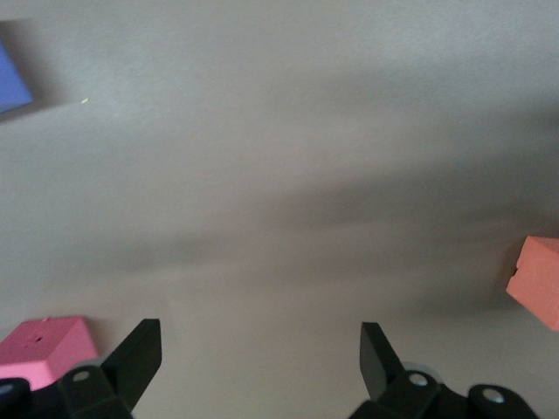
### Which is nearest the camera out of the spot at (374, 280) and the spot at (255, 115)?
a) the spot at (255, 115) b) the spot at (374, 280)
a

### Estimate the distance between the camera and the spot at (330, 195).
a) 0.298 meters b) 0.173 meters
a

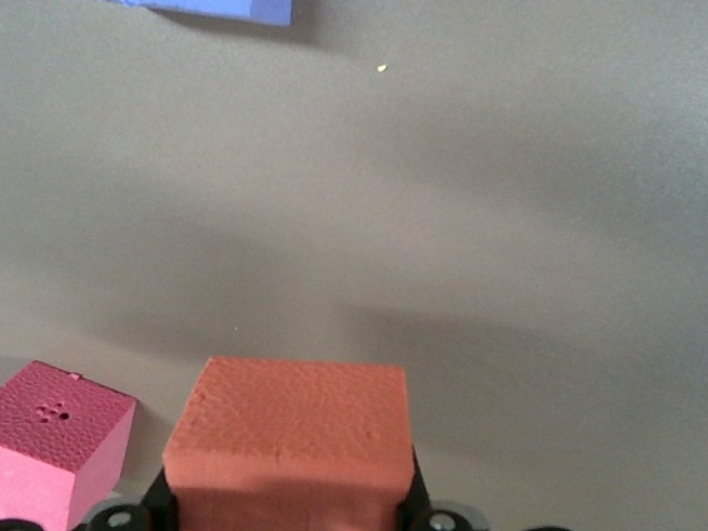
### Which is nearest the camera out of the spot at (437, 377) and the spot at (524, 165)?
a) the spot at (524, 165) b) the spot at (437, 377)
a

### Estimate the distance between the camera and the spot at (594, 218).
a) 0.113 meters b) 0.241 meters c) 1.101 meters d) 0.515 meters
b

